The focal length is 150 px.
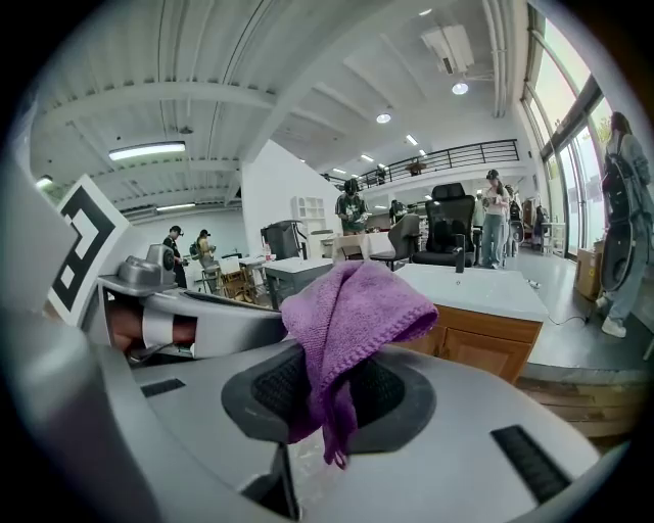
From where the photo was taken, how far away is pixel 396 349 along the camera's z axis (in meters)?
0.081

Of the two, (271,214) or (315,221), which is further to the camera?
(315,221)

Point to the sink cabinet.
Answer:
[480, 348]

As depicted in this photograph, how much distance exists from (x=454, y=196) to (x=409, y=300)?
5.924 feet

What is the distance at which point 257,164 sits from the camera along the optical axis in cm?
289.2

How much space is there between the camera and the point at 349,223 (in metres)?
2.385

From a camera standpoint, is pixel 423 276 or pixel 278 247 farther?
pixel 278 247

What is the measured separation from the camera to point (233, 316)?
0.091 m

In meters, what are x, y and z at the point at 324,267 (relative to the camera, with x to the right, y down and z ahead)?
(-0.049, 0.025, 1.293)

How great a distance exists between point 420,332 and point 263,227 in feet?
11.238

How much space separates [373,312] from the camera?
0.084 meters

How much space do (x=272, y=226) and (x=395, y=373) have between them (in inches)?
116.21

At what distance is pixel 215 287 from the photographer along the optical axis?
10.316 ft

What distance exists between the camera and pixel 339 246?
222.2 centimetres

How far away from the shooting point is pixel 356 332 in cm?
7.9

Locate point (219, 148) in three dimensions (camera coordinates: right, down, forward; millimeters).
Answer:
(-2081, -2169, 2120)

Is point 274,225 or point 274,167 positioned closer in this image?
point 274,225

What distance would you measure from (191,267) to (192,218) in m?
1.577

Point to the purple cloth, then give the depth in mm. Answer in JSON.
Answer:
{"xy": [349, 307], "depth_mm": 94}
